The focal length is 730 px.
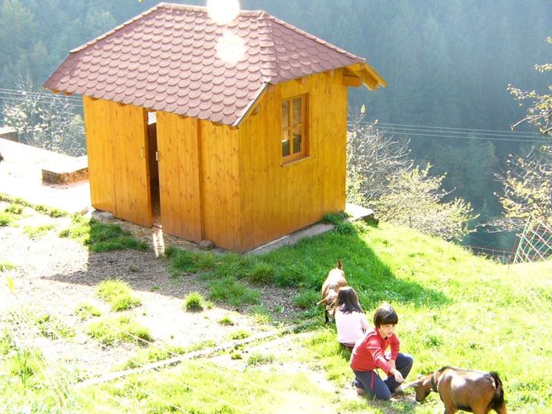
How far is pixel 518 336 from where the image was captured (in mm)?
8300

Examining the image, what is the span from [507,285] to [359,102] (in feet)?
212

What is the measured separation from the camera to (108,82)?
12461 mm

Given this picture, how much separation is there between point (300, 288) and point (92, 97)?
17.2 feet

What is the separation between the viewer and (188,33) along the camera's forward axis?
12658 mm

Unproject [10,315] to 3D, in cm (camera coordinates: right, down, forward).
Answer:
(-303, 124, 829)

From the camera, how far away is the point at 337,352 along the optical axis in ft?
25.9

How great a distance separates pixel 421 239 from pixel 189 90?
5.44 m

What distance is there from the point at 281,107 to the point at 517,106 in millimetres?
72376

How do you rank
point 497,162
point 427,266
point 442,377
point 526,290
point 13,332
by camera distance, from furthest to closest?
point 497,162, point 427,266, point 526,290, point 13,332, point 442,377

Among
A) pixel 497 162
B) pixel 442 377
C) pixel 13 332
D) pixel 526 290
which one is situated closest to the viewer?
pixel 442 377

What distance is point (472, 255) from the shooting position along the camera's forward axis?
14.4 meters

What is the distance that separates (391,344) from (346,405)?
0.70m

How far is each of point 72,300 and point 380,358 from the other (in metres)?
4.64

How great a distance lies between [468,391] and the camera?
18.5 feet

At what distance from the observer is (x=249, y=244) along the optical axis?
38.8 ft

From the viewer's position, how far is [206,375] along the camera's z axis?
7.19 m

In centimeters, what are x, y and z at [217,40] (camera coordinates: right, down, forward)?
(-98, -277, 1228)

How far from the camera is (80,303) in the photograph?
30.5ft

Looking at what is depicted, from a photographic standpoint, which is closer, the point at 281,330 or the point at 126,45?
the point at 281,330

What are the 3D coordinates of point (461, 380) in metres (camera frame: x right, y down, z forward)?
(1.45, 1.36, 5.73)

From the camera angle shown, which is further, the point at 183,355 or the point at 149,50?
the point at 149,50

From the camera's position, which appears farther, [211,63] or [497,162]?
[497,162]
